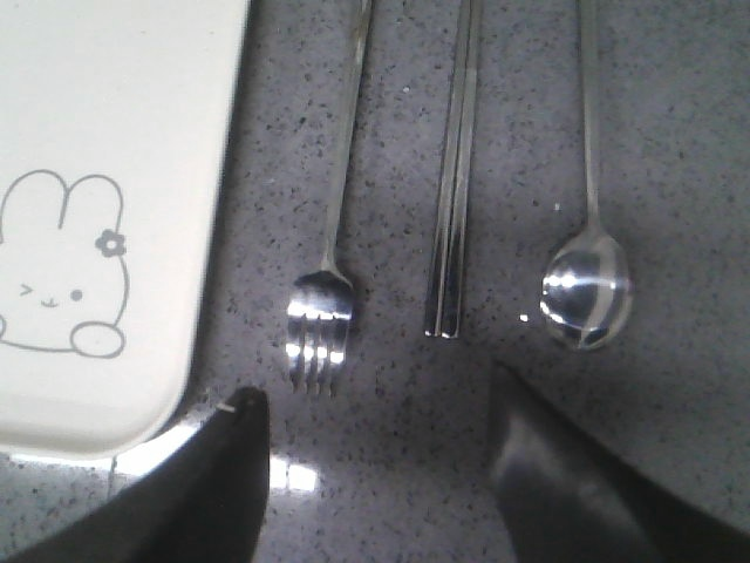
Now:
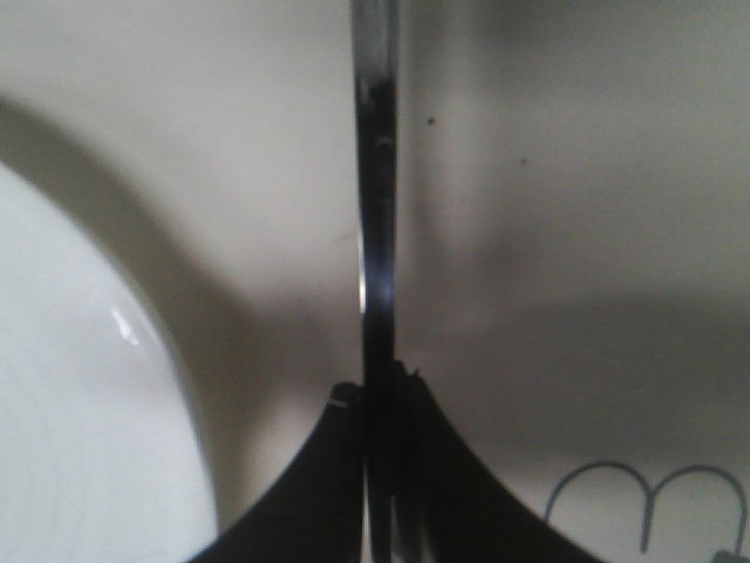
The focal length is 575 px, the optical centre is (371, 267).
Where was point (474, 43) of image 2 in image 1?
out of view
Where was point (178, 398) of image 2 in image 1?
out of view
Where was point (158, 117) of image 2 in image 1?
out of view
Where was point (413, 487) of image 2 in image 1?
on the gripper
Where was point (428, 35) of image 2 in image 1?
out of view
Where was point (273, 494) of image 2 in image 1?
on the gripper
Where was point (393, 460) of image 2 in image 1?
on the gripper
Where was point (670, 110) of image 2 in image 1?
out of view
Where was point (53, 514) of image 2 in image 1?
out of view
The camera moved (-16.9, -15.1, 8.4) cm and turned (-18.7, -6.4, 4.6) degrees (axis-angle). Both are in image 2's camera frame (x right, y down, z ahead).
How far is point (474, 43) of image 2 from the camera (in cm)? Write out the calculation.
In image 1: out of view, so can't triangulate
Estimated depth: about 12.5 cm
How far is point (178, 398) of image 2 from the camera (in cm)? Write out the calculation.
In image 1: out of view, so can't triangulate
Estimated depth: about 13.0 cm
